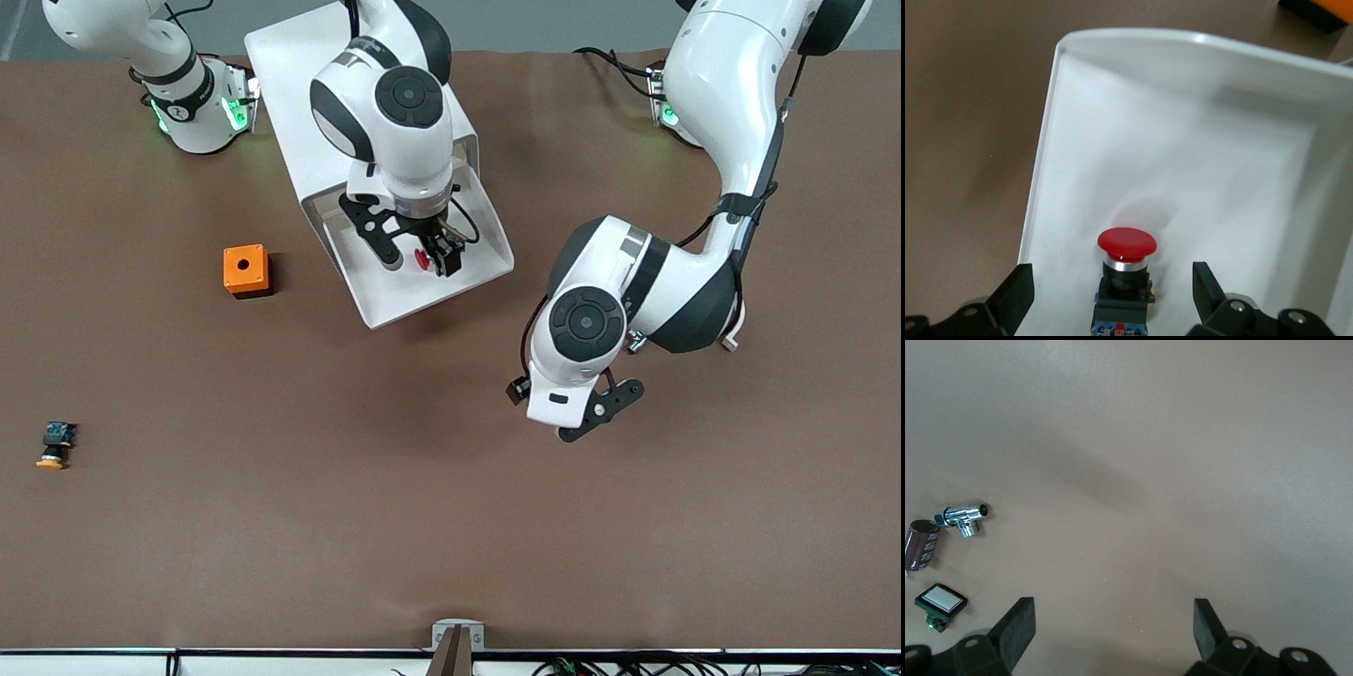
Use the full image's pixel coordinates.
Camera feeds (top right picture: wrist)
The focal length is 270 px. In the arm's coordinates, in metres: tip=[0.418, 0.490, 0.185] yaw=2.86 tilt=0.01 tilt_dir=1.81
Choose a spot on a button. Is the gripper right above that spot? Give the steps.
Button: at (1126, 274)
Going straight down, the gripper lands at: (1112, 265)
Offset right in the picture ≈ 0.008 m
Offset up in the picture ≈ -0.005 m
Picture right, in the arm's axes = (cos(yaw), sin(yaw)) = (cos(2.86), sin(2.86)) = (-0.961, 0.278)
Picture up, in the arm's axes = (-sin(yaw), cos(yaw)) = (-0.278, -0.961)
Move = offset right × picture right + offset up × picture up = 0.008 × (-0.961, 0.278) + (-0.005) × (-0.278, -0.961) = (-0.006, 0.007) m
Goal = tip + move = (0.418, 0.490) + (-0.006, 0.007) = (0.412, 0.497) m
Distance to move = √((-0.006)² + 0.007²) = 0.009 m
Lined up (within 0.02 m)? 0.009 < 0.02, so yes
